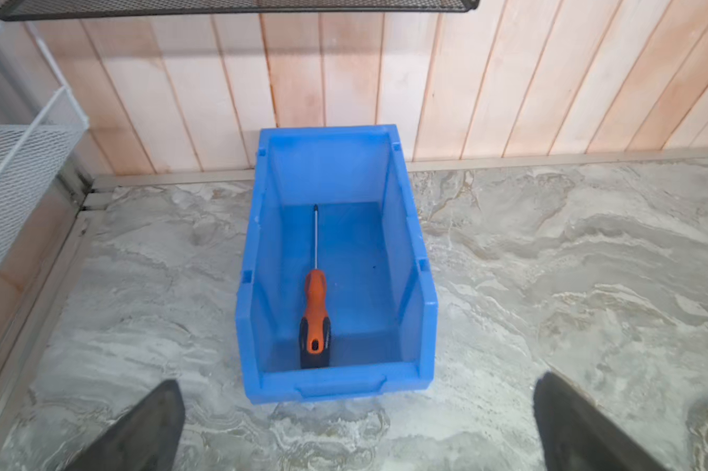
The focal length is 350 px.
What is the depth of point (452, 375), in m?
0.345
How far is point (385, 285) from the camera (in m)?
0.401
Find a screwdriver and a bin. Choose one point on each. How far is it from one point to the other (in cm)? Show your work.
Screwdriver: at (315, 307), depth ≈ 35.1 cm
Bin: at (415, 264), depth ≈ 30.1 cm
Gap in the image plane ≈ 10.4 cm
Depth gap = 35.1 - 30.1 = 5.0 cm
Distance = √(gap in the image plane² + depth gap²) = √(10.4² + 5.0²) = 11.5 cm
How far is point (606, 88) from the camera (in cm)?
50.0
